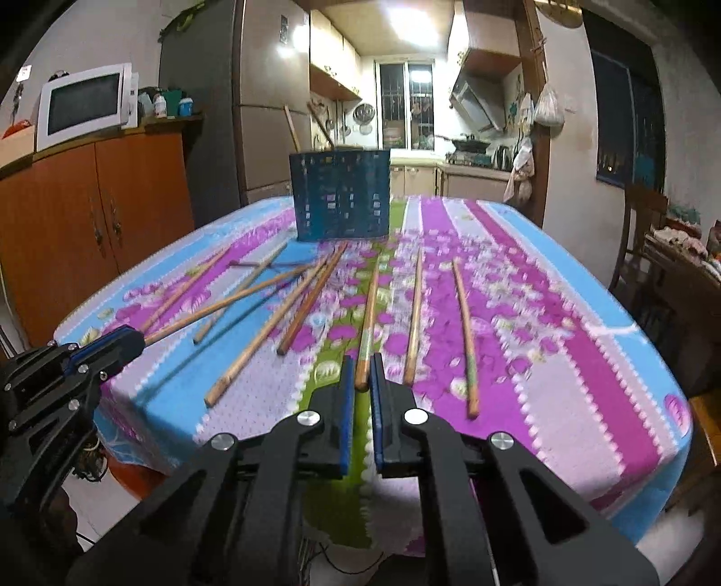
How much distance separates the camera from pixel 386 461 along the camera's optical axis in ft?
0.211

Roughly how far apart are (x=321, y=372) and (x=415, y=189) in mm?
3219

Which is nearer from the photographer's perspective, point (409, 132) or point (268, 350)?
point (268, 350)

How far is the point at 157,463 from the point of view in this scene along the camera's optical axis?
0.135 metres

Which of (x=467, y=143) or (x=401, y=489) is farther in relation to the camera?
(x=467, y=143)

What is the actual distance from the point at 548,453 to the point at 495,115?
2.510 meters

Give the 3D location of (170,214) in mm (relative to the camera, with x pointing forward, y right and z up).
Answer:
(848, -746, 322)

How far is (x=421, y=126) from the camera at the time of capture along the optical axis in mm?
3158

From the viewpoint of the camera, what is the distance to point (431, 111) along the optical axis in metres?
3.023

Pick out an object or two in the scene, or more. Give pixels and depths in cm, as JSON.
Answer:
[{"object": "green-banded chopstick", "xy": [369, 325], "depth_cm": 22.1}]

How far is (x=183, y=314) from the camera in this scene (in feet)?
0.821

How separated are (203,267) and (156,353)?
18.9cm

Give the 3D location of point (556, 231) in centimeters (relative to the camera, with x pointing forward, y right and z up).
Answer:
(130.8, 114.9, 39.3)

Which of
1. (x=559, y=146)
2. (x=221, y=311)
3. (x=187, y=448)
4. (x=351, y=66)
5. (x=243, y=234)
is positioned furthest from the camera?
(x=351, y=66)

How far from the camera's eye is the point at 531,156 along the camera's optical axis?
3.976 ft

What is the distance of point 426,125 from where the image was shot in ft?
10.290

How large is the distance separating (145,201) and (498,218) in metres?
1.107

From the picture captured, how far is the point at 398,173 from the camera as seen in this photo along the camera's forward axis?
3008mm
